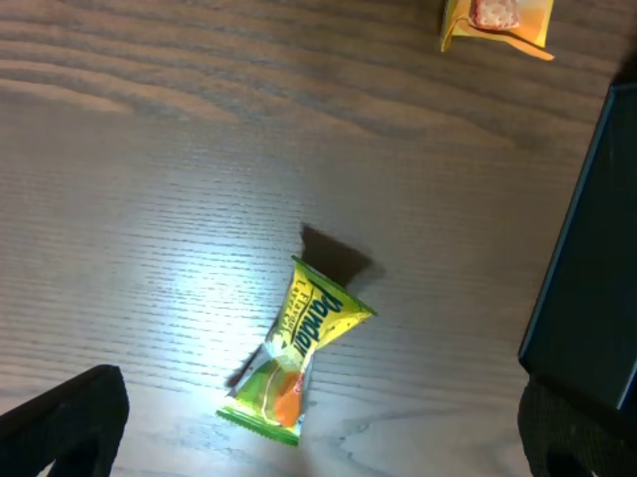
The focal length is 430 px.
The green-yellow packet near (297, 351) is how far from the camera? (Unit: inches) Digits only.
9.7
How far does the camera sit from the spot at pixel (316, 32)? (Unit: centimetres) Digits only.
23.1
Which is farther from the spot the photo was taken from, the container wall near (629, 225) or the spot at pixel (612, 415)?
container wall near (629, 225)
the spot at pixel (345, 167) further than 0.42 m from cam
no
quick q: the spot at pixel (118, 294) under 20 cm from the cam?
no
